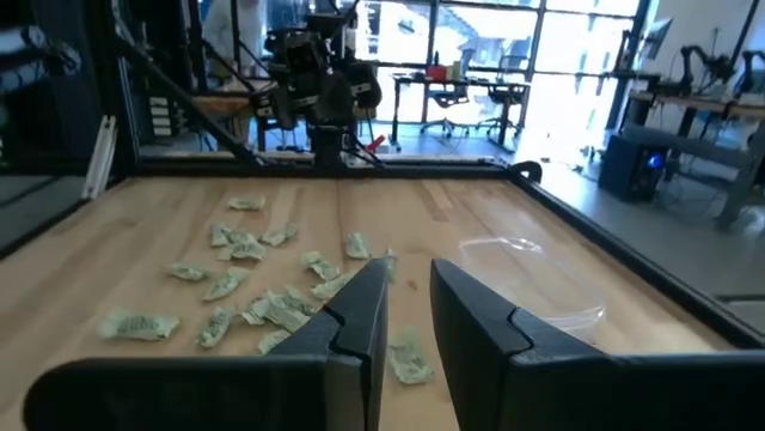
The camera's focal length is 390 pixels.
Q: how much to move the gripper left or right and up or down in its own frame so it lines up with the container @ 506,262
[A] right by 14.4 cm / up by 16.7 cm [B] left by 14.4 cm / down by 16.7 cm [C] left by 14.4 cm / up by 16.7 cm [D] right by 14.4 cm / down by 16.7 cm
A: D
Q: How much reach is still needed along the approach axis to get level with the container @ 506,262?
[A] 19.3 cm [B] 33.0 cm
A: B
